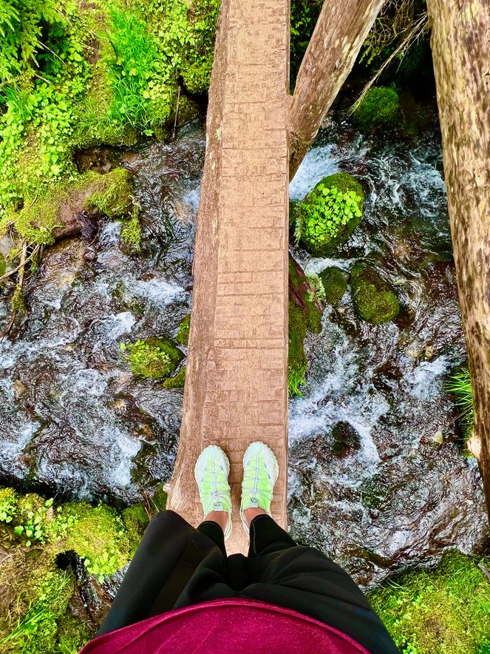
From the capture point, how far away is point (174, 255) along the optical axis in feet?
14.3

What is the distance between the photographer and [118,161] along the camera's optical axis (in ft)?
15.0

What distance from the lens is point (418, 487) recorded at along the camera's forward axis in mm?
3702

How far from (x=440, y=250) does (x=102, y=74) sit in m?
4.16

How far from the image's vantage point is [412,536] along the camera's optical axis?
365 cm

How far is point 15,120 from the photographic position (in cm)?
412

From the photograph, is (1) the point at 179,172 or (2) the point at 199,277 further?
(1) the point at 179,172

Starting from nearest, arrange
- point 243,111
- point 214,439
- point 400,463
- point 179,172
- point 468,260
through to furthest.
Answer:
point 468,260 → point 214,439 → point 243,111 → point 400,463 → point 179,172

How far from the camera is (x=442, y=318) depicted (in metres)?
3.97

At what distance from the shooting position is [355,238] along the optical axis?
422cm

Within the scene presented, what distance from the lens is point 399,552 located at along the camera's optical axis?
3625 millimetres

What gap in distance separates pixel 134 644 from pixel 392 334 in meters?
3.55

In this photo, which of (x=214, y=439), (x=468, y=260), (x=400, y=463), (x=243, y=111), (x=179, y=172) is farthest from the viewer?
(x=179, y=172)

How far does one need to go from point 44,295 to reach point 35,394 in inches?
43.7

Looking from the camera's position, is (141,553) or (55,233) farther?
(55,233)

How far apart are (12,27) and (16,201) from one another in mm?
1541

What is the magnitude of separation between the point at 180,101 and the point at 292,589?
4.75 m

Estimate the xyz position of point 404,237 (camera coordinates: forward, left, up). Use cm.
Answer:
(424, -174, 96)

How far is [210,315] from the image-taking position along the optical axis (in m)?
2.74

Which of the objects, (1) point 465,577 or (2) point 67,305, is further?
(2) point 67,305

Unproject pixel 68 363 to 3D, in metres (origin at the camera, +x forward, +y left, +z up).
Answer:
(4.16, 1.95, -0.41)

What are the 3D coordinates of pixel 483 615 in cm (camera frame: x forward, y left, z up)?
(324, -212, -256)

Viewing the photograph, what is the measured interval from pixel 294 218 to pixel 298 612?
10.9ft
